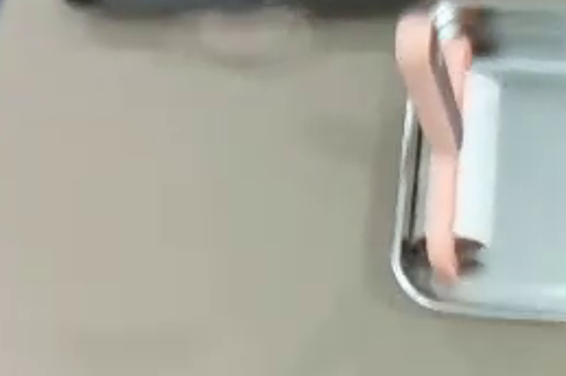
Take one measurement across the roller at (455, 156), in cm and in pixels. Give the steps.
Actual size ≈ 15.3 cm
Endpoints: (442, 17), (467, 271)
Size in the image = sqrt((467 - 442)^2 + (271 - 17)^2) = 255 px
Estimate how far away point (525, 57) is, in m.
0.482
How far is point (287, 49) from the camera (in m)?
0.528
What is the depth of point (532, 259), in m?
0.458
